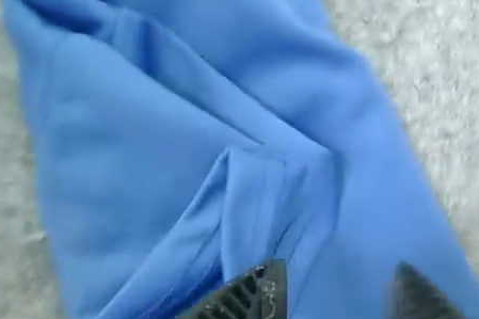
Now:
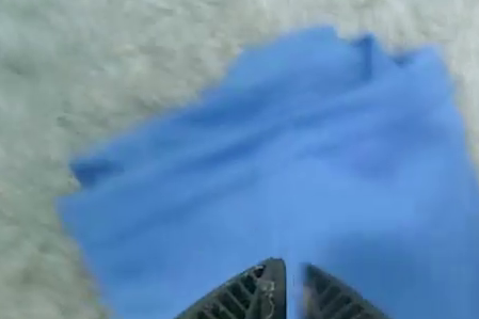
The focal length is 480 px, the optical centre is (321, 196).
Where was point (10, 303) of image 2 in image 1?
out of view
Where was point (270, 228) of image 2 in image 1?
hidden
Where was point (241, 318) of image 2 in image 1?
on the gripper
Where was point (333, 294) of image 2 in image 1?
on the gripper
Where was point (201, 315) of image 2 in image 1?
on the gripper
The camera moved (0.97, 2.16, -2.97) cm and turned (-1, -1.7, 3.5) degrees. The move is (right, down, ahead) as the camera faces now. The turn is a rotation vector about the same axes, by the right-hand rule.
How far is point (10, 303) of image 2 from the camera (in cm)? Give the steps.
Match in image 1: out of view, so can't triangulate
Depth ≈ 19.4 cm
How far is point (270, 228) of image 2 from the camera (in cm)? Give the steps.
Match in image 1: hidden, so can't triangulate
Depth ≈ 19.2 cm
